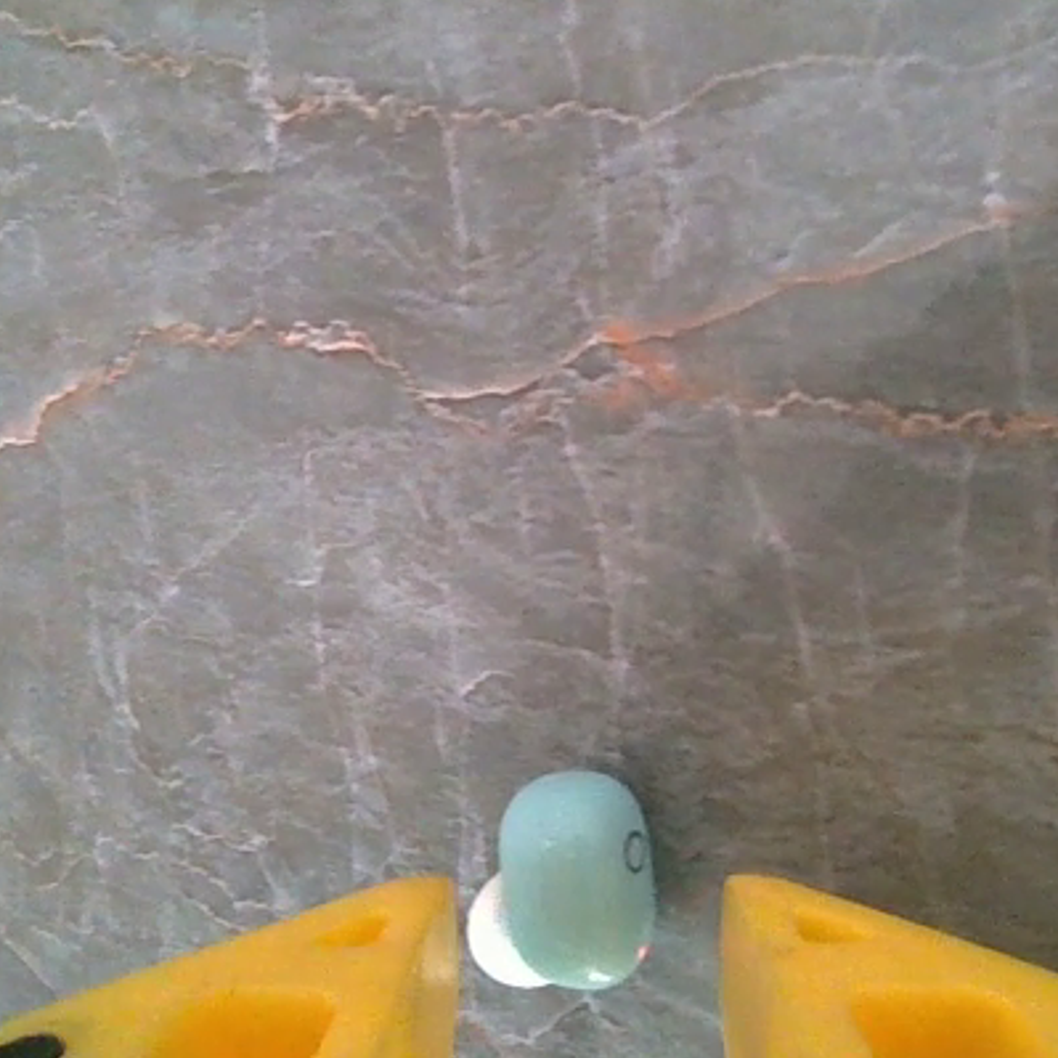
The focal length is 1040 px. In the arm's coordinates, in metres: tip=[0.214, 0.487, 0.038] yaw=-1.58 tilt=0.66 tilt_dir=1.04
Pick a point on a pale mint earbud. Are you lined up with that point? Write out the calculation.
Pale mint earbud: pixel (566, 913)
Spot straight below the gripper: (640, 887)
Gap right in the image ≈ -0.006 m
Gap up in the image ≈ -0.003 m
Image right, in the arm's axes = (cos(yaw), sin(yaw)) = (cos(-1.58), sin(-1.58)) = (-0.009, -1.000)
Image up, in the arm's axes = (-sin(yaw), cos(yaw)) = (1.000, -0.009)
Move = gap right · image right + gap up · image up = -0.006 · (-0.009, -1.000) + (-0.003) · (1.000, -0.009) = (-0.003, 0.006) m
New position = tip + move = (0.214, 0.487) + (-0.003, 0.006) = (0.211, 0.493) m
Length of the move = √((-0.003)² + 0.006²) = 0.007 m
Lined up (within 0.02 m)? 0.007 < 0.02, so yes
